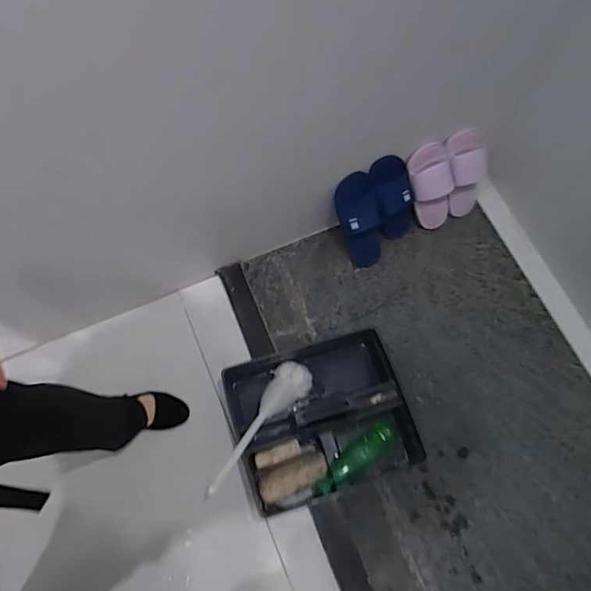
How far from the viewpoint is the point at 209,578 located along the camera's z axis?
3.372 feet

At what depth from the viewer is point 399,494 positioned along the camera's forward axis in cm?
105.8

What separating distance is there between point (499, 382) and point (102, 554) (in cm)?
101.2

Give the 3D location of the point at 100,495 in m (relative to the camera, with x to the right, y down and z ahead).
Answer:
(-0.462, 0.473, 1.115)

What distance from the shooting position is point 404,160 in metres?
1.173

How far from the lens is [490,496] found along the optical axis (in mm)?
1062

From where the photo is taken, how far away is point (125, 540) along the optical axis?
3.558 feet

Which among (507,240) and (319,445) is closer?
(319,445)

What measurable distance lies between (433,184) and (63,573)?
4.117 feet

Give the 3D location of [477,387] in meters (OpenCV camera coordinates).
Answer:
(0.443, 0.223, 1.145)

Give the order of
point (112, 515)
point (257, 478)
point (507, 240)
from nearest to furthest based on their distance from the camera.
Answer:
point (257, 478) < point (112, 515) < point (507, 240)

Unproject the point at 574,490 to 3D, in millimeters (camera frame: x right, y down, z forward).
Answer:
(629, 441, 1062)

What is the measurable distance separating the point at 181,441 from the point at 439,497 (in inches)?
23.89

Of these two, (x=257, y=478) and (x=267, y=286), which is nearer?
(x=257, y=478)

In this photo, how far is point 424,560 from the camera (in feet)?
3.282

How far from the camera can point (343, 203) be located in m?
1.105

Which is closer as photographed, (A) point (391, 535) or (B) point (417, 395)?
(A) point (391, 535)

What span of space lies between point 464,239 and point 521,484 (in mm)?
621

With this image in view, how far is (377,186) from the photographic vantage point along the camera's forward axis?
1.126 m

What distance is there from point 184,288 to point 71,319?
0.287 meters

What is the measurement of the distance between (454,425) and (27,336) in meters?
1.043

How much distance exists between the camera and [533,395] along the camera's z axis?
112.9 centimetres

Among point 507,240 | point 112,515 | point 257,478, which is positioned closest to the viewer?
point 257,478
